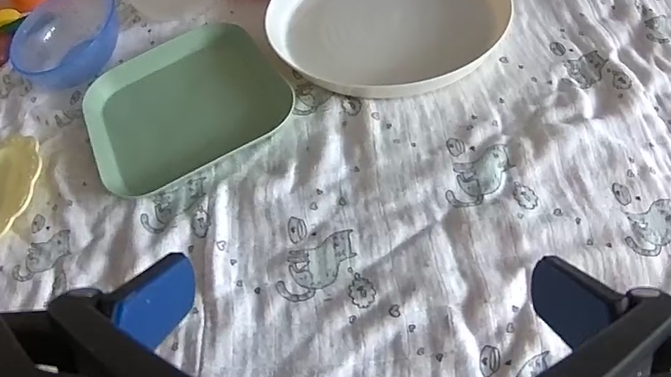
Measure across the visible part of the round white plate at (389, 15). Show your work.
Real span ≈ 19.2 cm
Edge pixels: (264, 24), (512, 15)
Span in pixels = √((512 - 264)² + (24 - 15)²) = 248 px
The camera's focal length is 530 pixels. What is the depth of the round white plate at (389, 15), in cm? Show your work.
Depth = focal length × real span / span in pixels = 530 × 19.2 / 248 = 41.0 cm
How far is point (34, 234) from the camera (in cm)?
30.1
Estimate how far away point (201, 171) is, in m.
0.327
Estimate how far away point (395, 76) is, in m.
0.366
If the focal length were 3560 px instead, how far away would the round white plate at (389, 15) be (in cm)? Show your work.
Depth = focal length × real span / span in pixels = 3560 × 19.2 / 248 = 275.6 cm
